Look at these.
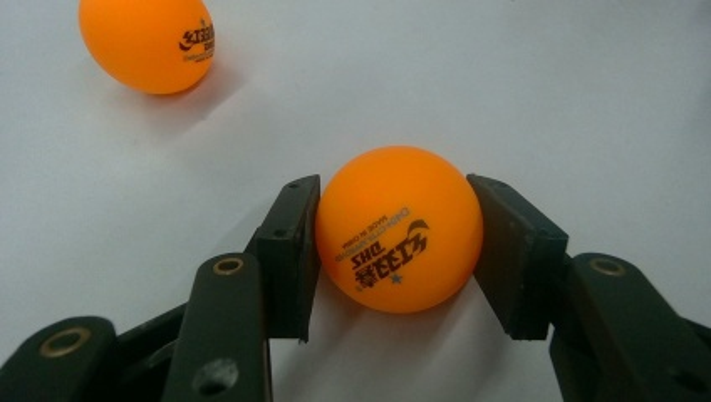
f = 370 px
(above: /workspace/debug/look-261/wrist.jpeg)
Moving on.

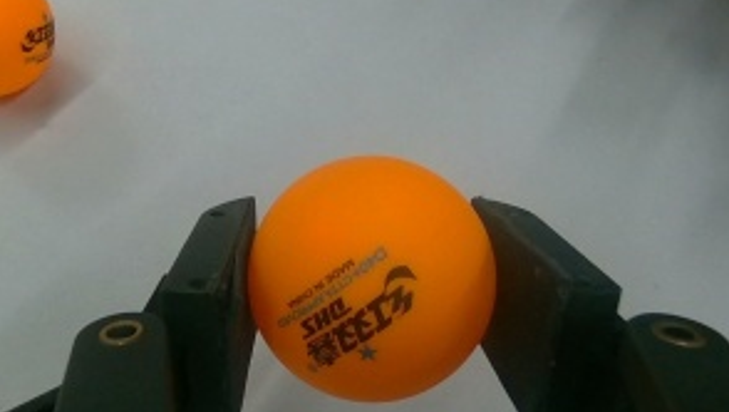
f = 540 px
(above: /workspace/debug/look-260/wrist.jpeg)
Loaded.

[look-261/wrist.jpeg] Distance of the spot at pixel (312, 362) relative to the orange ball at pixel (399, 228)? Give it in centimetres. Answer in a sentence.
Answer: Measured point to point, the orange ball at pixel (399, 228) and the spot at pixel (312, 362) are 5.4 cm apart.
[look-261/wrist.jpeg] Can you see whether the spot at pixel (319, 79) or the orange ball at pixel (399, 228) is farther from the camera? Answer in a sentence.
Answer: Of the spot at pixel (319, 79) and the orange ball at pixel (399, 228), the more remote from the camera is the spot at pixel (319, 79).
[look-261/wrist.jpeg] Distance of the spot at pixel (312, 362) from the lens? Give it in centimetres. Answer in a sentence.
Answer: Along the camera's viewing axis, the spot at pixel (312, 362) is 9.6 cm out.
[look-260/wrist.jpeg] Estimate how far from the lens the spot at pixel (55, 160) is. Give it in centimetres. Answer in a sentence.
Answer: The spot at pixel (55, 160) is at a depth of 15.3 cm.
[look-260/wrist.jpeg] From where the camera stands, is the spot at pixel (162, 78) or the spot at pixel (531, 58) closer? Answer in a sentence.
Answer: The nearer to the camera, of the spot at pixel (162, 78) and the spot at pixel (531, 58), is the spot at pixel (162, 78).
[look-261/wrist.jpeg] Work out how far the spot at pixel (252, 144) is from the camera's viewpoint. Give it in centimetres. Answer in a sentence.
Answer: The distance from the camera to the spot at pixel (252, 144) comes out to 12.7 cm.
